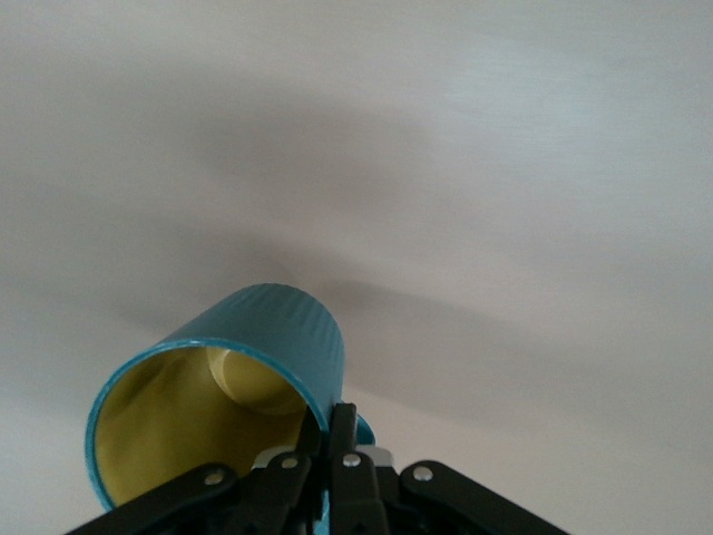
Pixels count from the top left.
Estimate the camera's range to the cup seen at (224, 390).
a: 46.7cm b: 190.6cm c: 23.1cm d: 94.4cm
c: 23.1cm
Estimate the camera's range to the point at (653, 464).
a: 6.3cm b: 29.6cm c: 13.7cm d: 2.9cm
b: 29.6cm
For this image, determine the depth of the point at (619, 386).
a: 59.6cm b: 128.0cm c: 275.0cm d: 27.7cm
d: 27.7cm
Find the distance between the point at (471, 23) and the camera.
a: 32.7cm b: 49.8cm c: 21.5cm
c: 21.5cm
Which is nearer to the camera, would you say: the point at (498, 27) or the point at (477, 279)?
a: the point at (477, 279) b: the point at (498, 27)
b: the point at (498, 27)
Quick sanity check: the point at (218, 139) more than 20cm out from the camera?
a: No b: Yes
b: Yes
